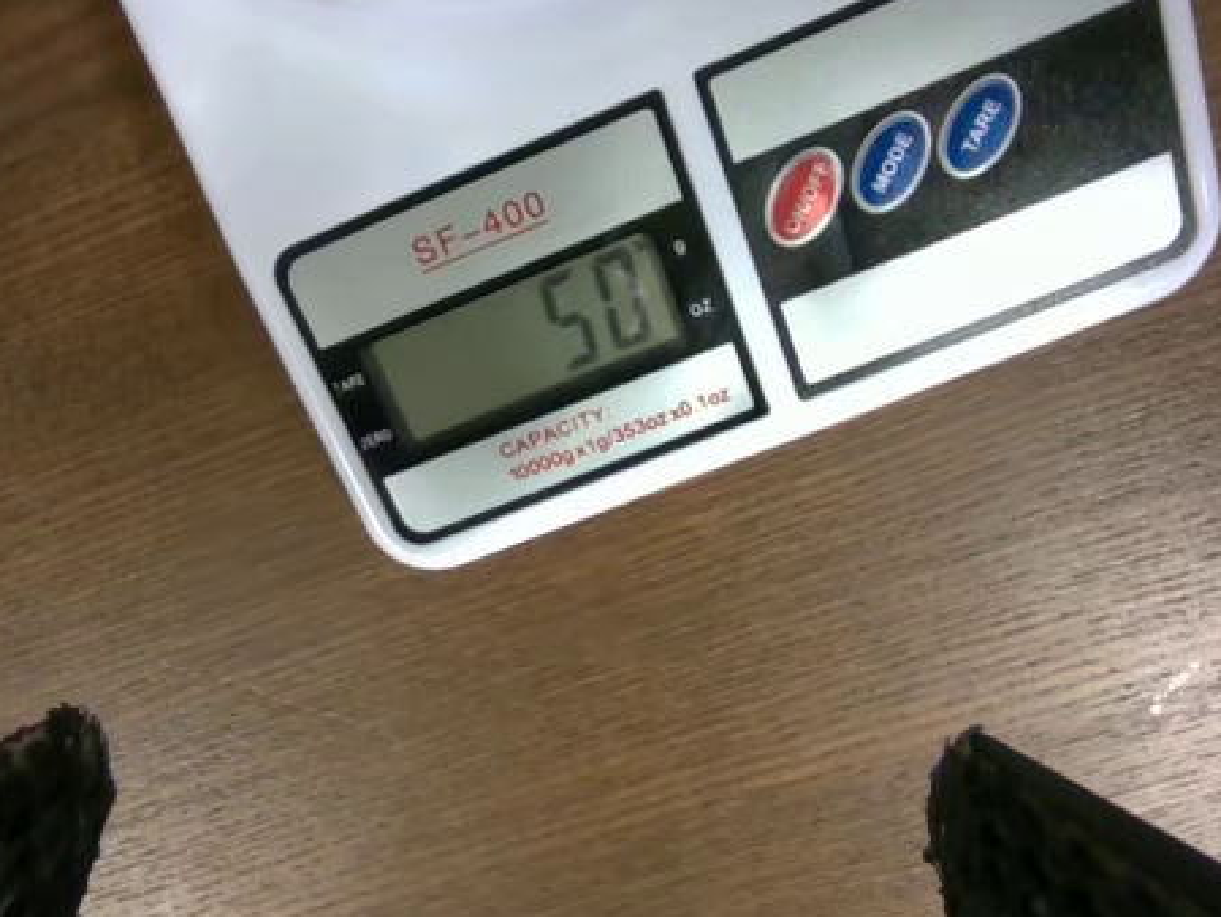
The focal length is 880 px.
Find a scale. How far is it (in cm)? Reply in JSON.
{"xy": [478, 82], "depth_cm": 13.8}
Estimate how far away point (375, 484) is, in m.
0.16
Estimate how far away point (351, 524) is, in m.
0.18
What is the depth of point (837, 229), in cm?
14.4
